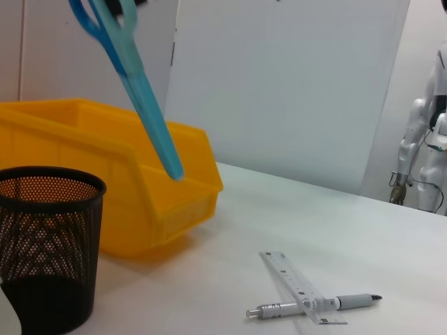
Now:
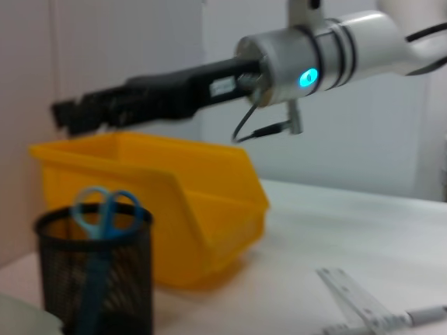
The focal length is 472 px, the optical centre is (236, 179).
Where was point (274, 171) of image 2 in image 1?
[232, 156]
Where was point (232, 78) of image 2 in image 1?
moved
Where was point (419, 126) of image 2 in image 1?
[373, 127]
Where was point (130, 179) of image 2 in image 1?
[85, 147]
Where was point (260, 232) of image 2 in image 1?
[212, 212]
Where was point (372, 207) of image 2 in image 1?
[321, 199]
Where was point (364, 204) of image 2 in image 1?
[314, 195]
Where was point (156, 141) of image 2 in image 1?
[116, 113]
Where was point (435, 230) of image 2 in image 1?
[375, 226]
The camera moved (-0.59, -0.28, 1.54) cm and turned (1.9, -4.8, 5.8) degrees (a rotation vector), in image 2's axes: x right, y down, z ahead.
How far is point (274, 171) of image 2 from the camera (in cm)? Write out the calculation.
In image 1: (232, 156)
Lens distortion: small
Without the rotation = (232, 156) rotated by (-1.9, 4.8, -5.8) degrees = (270, 170)
Parallax in x = 270 − 274 = -4 px, too small to triangulate
Depth by eye ≈ 90.4 cm
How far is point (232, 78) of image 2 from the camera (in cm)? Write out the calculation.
In image 1: it moved, so can't triangulate
Depth by eye ≈ 36.4 cm
